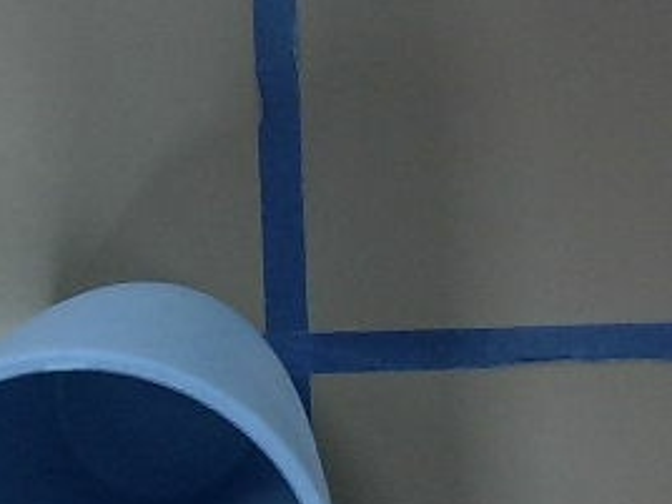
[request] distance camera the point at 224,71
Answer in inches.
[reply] 10in
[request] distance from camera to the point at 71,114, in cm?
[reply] 27cm
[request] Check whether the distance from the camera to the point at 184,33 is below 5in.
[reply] no
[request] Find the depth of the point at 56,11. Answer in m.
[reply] 0.26m
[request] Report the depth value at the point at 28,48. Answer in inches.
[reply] 10in
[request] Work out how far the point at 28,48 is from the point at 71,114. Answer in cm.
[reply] 2cm
